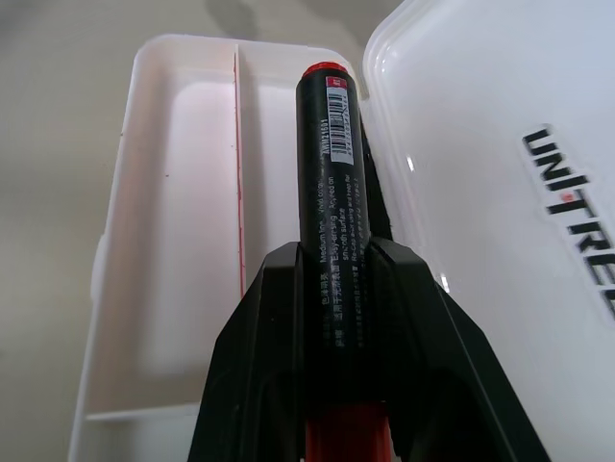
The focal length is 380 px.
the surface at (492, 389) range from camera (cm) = 5.8
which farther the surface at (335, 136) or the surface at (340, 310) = surface at (335, 136)
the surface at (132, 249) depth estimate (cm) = 12.7
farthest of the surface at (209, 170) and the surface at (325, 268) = surface at (209, 170)
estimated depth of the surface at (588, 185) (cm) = 9.9
